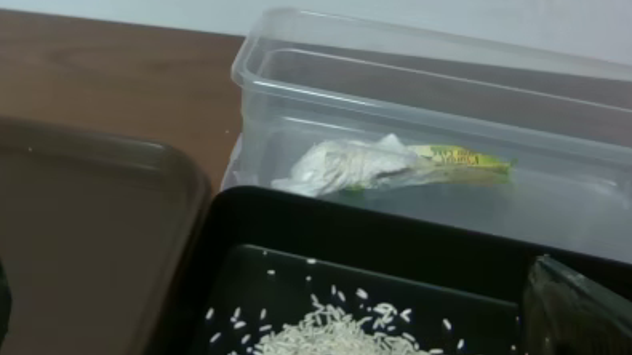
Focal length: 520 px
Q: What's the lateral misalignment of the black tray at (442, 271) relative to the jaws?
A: Right 0.108 m.
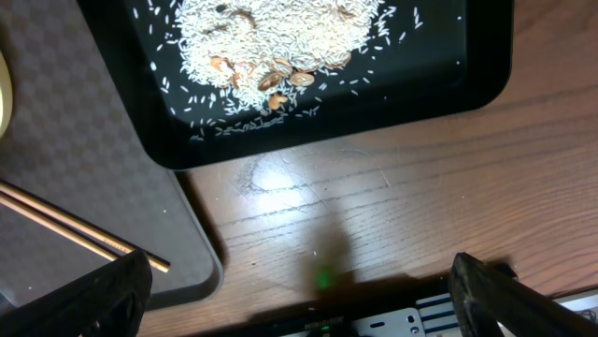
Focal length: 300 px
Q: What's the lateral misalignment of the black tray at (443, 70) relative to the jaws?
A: Right 0.116 m.
